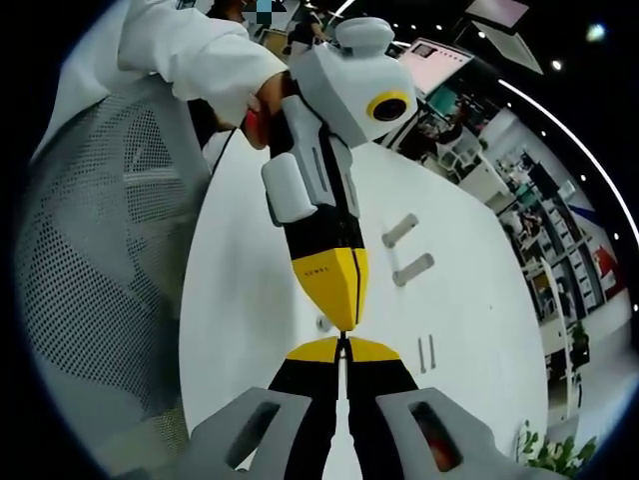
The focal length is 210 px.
Operator: Camera distance of the surface at (389, 106)? Use centimetres. A rough figure will do.
Robot: 11
Operator: How far would I have to move to get from the surface at (477, 116) to the surface at (405, 227) in a straight line? Use centimetres. A rough figure will do.
Robot: 576
Operator: I want to know how far the surface at (214, 198) is from the surface at (374, 199). Use centimetres. A rough figure will do.
Robot: 28
Operator: I want to know how far the surface at (214, 198) is from the camera. Use centimetres. A rough figure will do.
Robot: 24
Operator: Ranking the surface at (405, 227) and the surface at (477, 116) by distance from the camera, which comes out farther?
Robot: surface at (477, 116)
Operator: Which one's further back, the surface at (213, 247) or the surface at (448, 145)?
Robot: surface at (448, 145)
